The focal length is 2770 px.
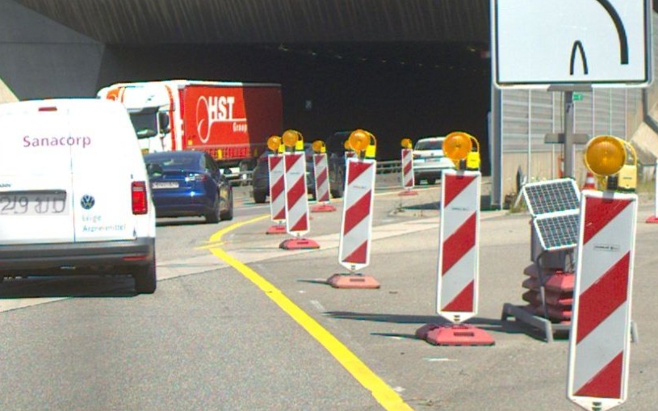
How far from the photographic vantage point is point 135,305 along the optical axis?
24389mm

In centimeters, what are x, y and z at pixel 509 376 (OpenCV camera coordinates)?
(117, 110, 1814)

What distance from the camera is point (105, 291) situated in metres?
26.4

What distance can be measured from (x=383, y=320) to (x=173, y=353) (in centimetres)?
378

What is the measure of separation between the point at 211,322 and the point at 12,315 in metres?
1.78

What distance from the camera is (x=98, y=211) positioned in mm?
24593

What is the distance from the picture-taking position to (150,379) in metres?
17.6

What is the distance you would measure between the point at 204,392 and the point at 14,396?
3.87 feet

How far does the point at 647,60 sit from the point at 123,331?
4562 millimetres

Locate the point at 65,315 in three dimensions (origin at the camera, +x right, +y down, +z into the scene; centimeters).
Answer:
(-221, 92, 2321)

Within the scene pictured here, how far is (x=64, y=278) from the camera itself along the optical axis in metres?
25.4

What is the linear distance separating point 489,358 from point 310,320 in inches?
143

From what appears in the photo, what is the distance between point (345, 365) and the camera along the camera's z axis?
18.6 meters

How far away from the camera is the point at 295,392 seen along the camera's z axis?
55.0 feet

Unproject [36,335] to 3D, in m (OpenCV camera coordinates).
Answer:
(-2.22, 0.98, 20.95)

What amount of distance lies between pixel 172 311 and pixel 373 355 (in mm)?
4841

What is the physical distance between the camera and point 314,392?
1676cm

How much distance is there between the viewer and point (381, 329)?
22.1 meters
